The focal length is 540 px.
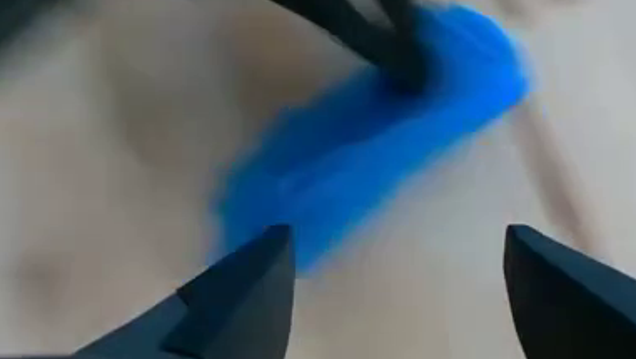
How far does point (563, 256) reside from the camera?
3.41 inches

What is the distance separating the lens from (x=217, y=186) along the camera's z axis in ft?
0.61

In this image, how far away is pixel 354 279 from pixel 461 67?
2.97 inches

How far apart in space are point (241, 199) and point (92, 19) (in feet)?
0.33

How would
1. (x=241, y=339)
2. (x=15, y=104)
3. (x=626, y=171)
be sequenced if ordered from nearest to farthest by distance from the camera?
(x=241, y=339)
(x=626, y=171)
(x=15, y=104)

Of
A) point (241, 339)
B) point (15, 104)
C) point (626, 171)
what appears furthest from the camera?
point (15, 104)

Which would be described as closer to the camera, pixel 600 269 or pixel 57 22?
pixel 600 269

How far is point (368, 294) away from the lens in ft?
0.58

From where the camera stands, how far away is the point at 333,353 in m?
0.17

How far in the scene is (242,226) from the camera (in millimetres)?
154

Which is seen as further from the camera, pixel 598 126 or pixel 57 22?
pixel 57 22

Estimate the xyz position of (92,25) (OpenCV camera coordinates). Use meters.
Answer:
(-0.083, -0.057, 0.202)

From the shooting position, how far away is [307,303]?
178mm

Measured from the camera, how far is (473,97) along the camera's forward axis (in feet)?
0.51

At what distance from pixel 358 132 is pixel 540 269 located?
7.8 centimetres

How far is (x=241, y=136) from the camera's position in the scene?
0.621 feet

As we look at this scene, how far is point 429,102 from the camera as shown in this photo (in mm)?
154

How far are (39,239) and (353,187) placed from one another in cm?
11.3

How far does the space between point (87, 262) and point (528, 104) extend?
159mm

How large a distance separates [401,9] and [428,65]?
20 mm

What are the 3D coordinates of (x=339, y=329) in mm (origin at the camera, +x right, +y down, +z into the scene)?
(7, 48, 175)

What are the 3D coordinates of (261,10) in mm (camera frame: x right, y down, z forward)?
(-20, -62, 196)
